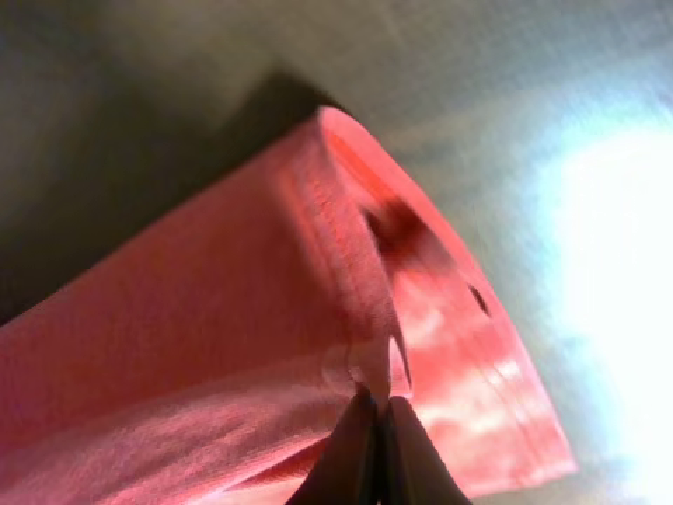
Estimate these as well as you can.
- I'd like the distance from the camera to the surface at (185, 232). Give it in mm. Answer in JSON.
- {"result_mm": 162}
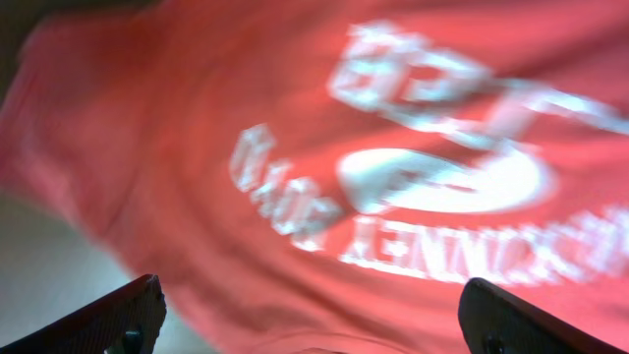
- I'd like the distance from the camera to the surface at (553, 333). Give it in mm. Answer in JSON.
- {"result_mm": 61}
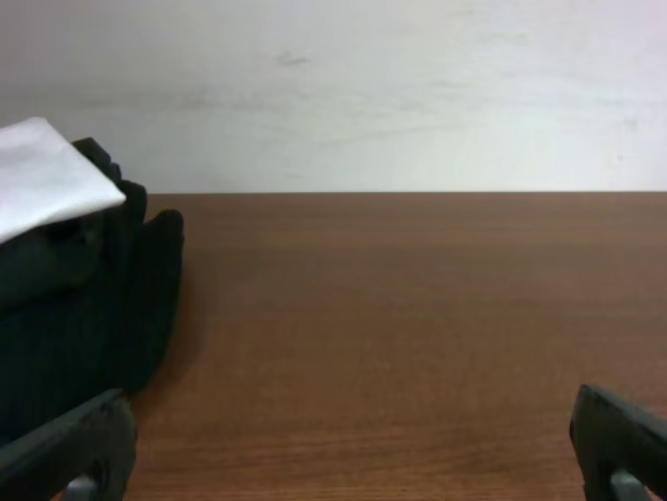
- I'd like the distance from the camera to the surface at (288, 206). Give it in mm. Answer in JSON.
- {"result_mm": 590}
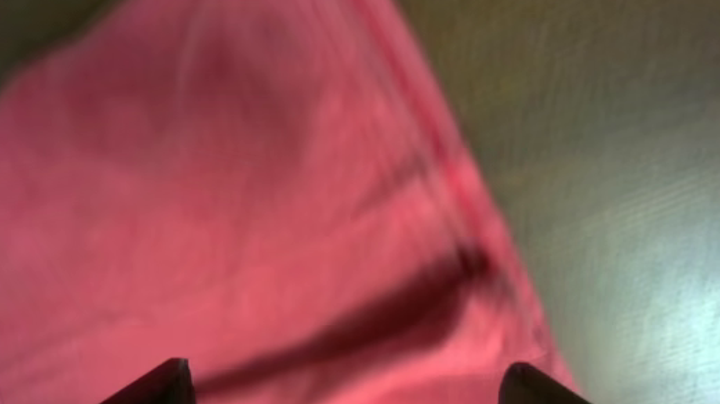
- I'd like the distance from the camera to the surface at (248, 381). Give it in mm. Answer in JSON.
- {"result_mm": 230}
